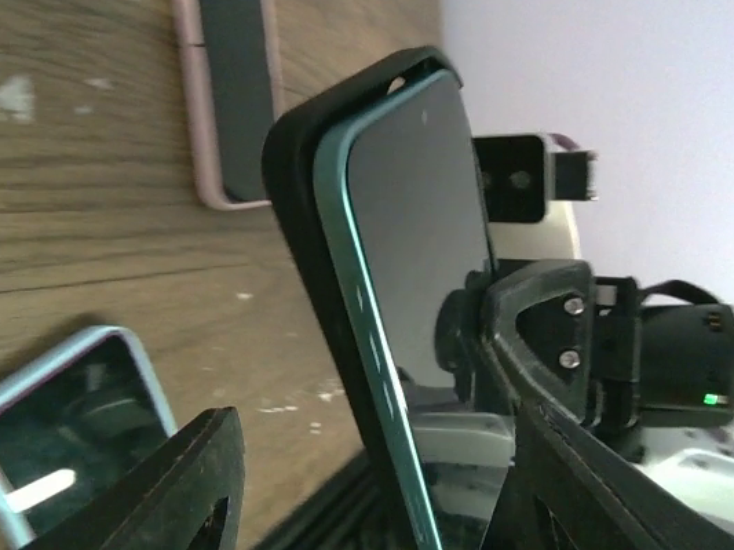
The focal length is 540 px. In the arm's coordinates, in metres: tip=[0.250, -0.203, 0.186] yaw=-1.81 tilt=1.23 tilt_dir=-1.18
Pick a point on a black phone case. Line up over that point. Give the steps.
Black phone case: pixel (295, 135)
Going straight down, the gripper lands: left of the image
Offset right in the image ≈ -0.002 m
Offset up in the image ≈ 0.057 m
Image right, in the arm's axes = (cos(yaw), sin(yaw)) = (cos(-1.81), sin(-1.81)) = (-0.237, -0.972)
Image up, in the arm's axes = (-sin(yaw), cos(yaw)) = (0.972, -0.237)
Move = offset right * image right + offset up * image up = -0.002 * (-0.237, -0.972) + 0.057 * (0.972, -0.237) = (0.056, -0.012) m
New position = tip + move = (0.250, -0.203) + (0.056, -0.012) = (0.306, -0.215) m
Length of the move = sqrt(0.056^2 + (-0.012)^2) = 0.057 m
Lined up before the move (within 0.02 m)? 0.057 >= 0.02, so no
